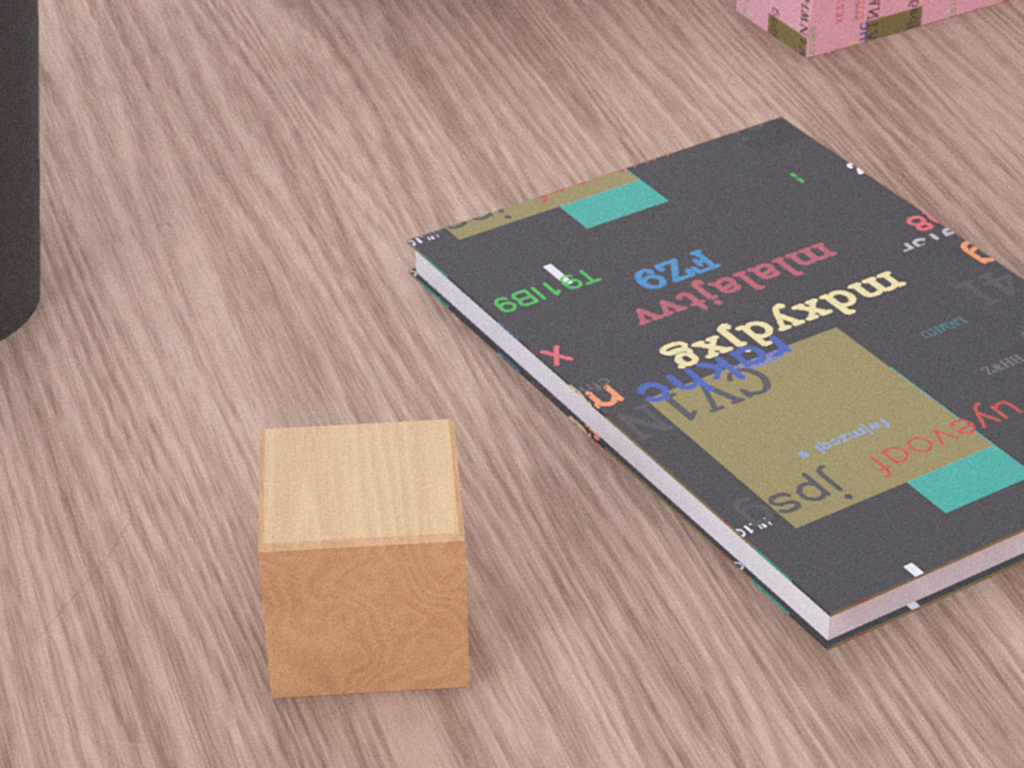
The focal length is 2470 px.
Is the cube @ x=362, y=559 less than 1000 mm out from the lens?
yes
how far away is the surface at x=482, y=500 from the camera in this shot
Report lengths in mm.
613 mm
Looking at this photo, what's the depth of the surface at x=468, y=371 in mm?
660 mm
